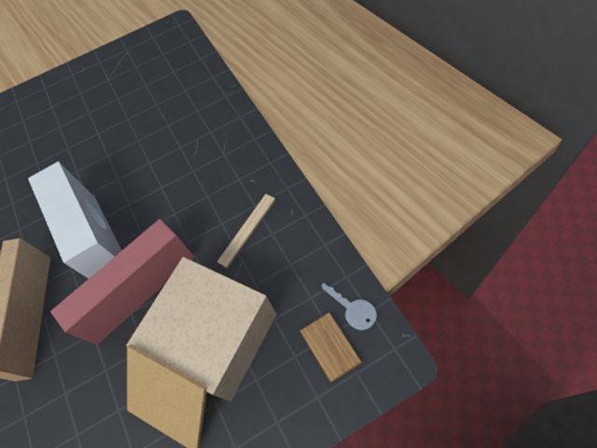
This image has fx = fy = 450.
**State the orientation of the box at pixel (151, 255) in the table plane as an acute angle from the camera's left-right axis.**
45°

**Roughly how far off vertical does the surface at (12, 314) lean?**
0°

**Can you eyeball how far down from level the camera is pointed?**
62°

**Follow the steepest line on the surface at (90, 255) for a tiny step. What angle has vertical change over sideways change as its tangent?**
90°

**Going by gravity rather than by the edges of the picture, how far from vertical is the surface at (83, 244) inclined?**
89°

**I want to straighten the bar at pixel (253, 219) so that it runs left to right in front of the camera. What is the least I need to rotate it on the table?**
58°

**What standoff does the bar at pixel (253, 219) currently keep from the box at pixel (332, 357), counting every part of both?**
98 millimetres

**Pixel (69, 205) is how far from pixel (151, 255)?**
95 millimetres

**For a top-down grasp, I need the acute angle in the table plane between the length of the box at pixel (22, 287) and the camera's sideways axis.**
83°

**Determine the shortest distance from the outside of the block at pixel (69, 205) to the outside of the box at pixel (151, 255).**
12 millimetres

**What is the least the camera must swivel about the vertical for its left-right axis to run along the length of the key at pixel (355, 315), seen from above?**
51°

